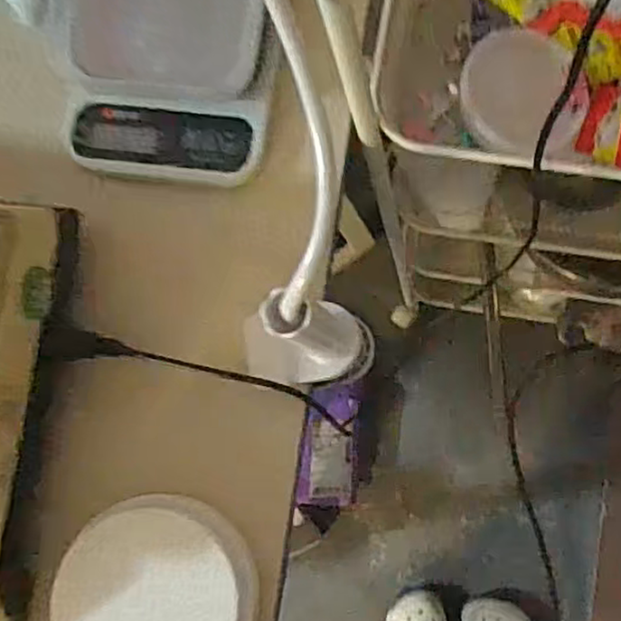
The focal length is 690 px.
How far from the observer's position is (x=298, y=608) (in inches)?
45.04

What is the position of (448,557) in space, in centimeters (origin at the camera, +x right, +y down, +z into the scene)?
(24.7, 43.8, 117.5)

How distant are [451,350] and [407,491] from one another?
0.264 m

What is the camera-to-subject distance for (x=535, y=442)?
1173 mm

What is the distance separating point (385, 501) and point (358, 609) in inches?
7.46

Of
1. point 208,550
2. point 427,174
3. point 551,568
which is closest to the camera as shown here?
point 208,550

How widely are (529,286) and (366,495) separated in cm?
45.9

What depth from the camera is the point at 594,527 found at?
43.85 inches

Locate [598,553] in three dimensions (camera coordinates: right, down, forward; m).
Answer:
(0.493, 0.416, 1.103)

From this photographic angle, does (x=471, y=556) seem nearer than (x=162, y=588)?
No

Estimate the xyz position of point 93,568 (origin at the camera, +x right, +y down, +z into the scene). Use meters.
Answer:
(-0.132, 0.161, 0.442)

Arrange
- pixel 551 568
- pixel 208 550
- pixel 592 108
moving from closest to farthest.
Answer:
pixel 208 550
pixel 592 108
pixel 551 568

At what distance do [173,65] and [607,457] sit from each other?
95.3 cm

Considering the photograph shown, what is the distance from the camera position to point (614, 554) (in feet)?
3.576

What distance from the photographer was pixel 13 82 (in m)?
0.596

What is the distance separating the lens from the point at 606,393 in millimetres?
1121

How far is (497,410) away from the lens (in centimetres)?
119.6

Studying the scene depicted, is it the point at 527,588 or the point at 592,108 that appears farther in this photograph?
the point at 527,588

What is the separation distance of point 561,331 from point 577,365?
0.120 meters

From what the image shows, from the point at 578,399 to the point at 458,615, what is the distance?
421mm

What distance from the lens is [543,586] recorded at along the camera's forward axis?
3.690ft

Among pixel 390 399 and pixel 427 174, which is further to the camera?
pixel 390 399

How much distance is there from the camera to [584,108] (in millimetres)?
520
